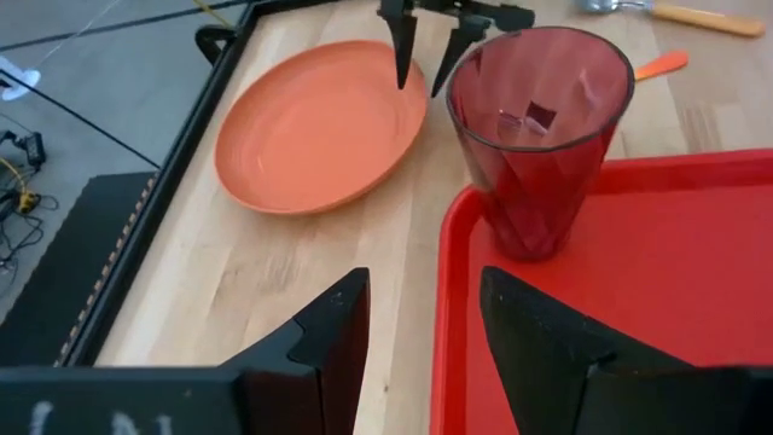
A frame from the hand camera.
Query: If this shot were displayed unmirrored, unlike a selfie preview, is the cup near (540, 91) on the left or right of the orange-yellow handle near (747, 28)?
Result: Left
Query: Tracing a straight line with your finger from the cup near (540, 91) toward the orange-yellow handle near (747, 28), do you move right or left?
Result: Right
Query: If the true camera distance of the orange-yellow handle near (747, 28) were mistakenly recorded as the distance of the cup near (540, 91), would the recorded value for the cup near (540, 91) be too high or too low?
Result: Too high
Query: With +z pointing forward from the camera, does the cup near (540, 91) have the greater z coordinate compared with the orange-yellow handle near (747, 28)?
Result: No
